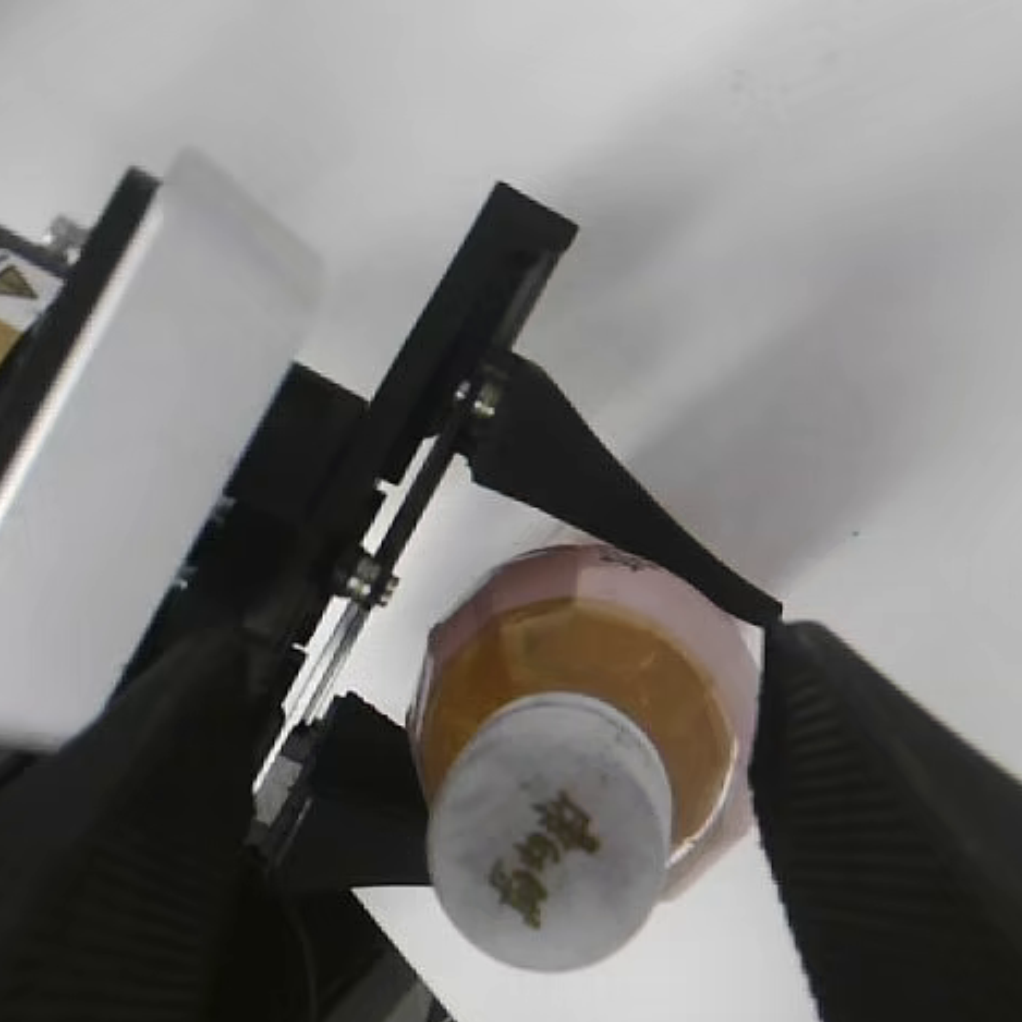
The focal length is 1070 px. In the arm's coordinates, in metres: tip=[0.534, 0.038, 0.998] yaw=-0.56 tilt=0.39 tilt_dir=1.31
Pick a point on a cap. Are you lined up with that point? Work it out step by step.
Cap: pixel (545, 853)
Spot straight below the gripper: (536, 631)
Gap right in the image ≈ 0.004 m
Gap up in the image ≈ -0.019 m
Image right, in the arm's axes = (cos(yaw), sin(yaw)) = (cos(-0.56), sin(-0.56)) = (0.847, -0.531)
Image up, in the arm's axes = (-sin(yaw), cos(yaw)) = (0.531, 0.847)
Move = gap right · image right + gap up · image up = 0.004 · (0.847, -0.531) + (-0.019) · (0.531, 0.847) = (-0.007, -0.018) m
Goal = tip + move = (0.534, 0.038) + (-0.007, -0.018) = (0.527, 0.020) m
Distance to move = √((-0.007)² + (-0.018)²) = 0.019 m
Lined up (within 0.02 m)? 0.019 < 0.02, so yes
